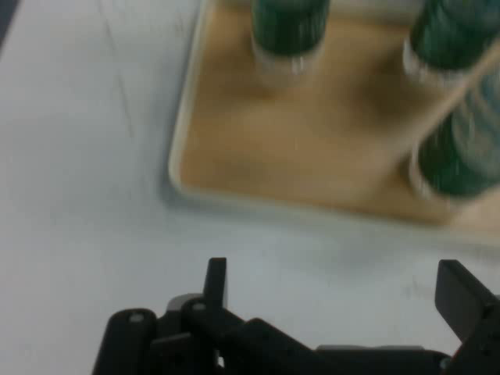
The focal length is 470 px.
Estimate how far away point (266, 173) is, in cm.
37.6
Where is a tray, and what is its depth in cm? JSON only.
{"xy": [313, 148], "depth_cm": 38.2}
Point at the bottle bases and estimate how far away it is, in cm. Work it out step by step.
Location: (289, 31)
Edge pixels: (252, 43), (322, 43)
Apparent span = 322 - 252 = 70 px
Real span ≈ 5.2 cm
Distance from the camera = focal length × real span / apparent span = 470 × 5.2 / 70 = 34.9 cm
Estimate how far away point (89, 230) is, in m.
0.37
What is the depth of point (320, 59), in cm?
40.5
